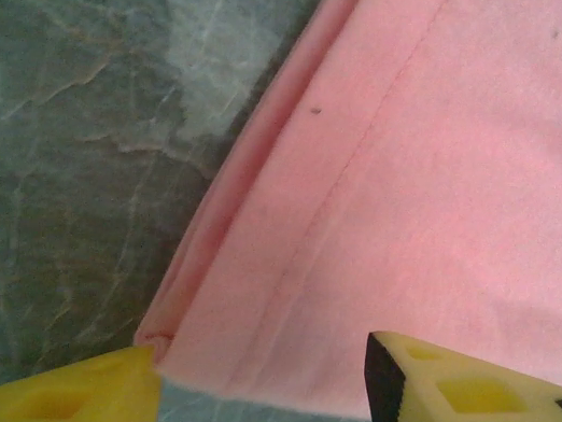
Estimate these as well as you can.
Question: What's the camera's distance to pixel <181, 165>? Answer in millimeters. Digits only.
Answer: 86

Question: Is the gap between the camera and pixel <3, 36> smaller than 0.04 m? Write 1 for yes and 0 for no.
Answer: 0

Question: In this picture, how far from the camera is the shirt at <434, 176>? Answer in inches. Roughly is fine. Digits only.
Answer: 4

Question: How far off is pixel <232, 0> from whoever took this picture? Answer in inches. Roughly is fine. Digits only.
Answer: 3

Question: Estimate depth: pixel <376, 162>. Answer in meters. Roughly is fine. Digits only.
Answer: 0.10

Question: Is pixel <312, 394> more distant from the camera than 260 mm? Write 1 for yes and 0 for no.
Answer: 0

